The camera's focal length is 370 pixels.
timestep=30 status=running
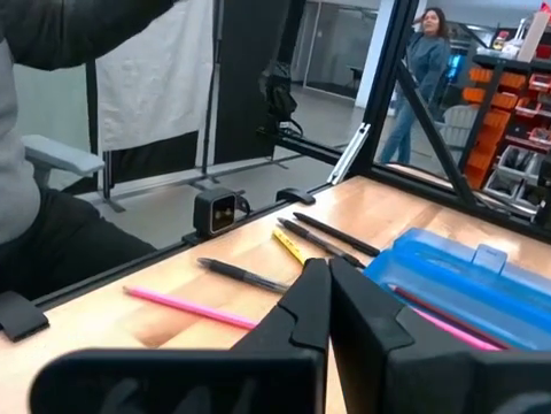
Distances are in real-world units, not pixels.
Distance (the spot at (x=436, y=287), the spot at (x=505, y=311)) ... 0.2 feet
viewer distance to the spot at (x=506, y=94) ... 7.3 feet
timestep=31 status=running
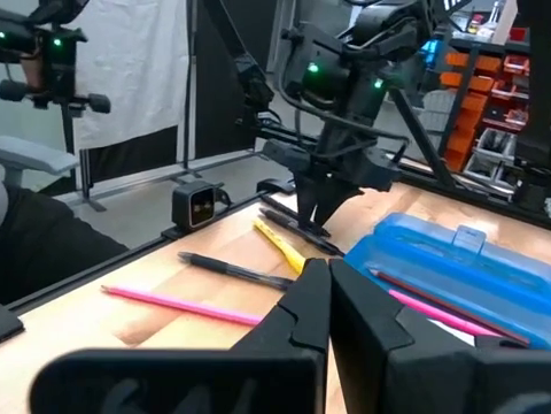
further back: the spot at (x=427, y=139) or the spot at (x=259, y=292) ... The spot at (x=427, y=139)
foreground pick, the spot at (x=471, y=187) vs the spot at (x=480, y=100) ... The spot at (x=471, y=187)
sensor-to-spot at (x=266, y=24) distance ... 9.7 feet
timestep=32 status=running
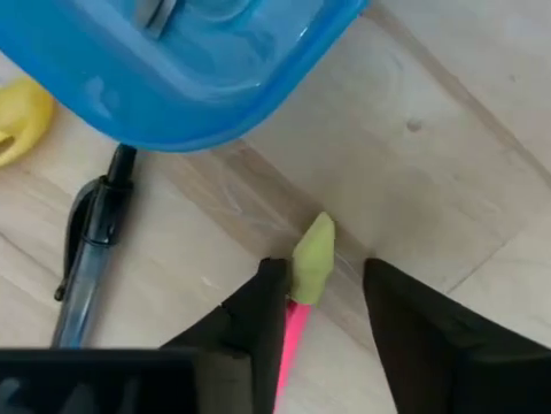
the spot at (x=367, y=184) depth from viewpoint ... 0.3 feet
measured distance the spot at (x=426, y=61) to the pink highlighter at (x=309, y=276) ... 0.2 feet
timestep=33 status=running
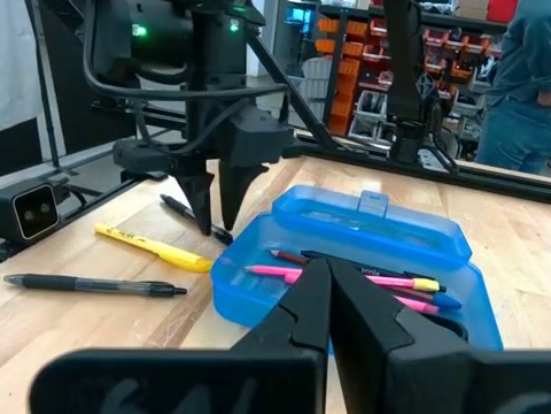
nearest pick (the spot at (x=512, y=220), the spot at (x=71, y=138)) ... The spot at (x=512, y=220)
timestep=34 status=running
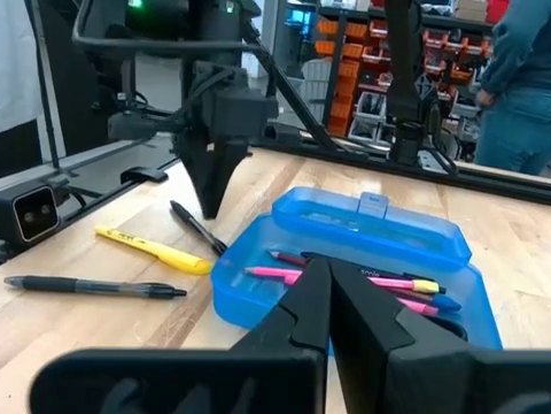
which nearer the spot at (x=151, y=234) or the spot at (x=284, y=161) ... The spot at (x=151, y=234)
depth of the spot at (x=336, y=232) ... 1.3 feet
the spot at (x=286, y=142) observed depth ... 2.4 feet
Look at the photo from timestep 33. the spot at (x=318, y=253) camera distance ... 1.3 feet
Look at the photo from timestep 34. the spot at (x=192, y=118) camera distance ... 1.1 feet
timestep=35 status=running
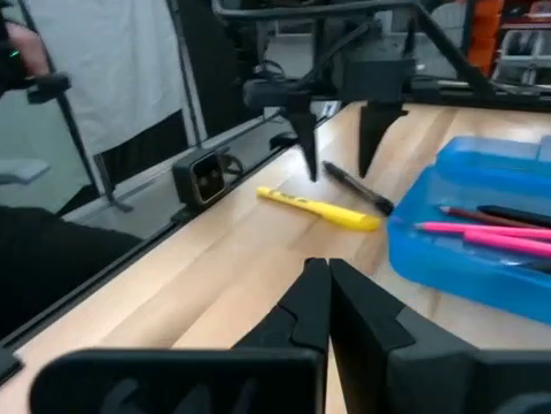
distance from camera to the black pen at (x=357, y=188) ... 1.3 feet
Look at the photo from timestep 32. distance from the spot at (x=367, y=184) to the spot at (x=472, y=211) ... 0.1 feet
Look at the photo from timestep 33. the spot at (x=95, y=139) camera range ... 9.5 feet
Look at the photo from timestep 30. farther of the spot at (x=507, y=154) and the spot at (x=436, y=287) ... The spot at (x=507, y=154)
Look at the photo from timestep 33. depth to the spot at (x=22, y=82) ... 7.3 feet
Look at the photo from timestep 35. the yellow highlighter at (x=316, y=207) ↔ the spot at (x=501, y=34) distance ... 7.5 feet
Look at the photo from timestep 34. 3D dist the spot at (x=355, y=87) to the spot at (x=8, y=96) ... 6.8 feet
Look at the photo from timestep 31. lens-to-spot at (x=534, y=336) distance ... 1.1 feet
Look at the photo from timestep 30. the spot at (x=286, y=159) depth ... 11.9 feet
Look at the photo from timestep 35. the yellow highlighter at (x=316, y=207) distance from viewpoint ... 1.2 feet
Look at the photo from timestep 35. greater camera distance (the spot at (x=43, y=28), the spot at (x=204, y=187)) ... The spot at (x=43, y=28)
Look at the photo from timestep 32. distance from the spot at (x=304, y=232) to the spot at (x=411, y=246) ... 0.1 feet
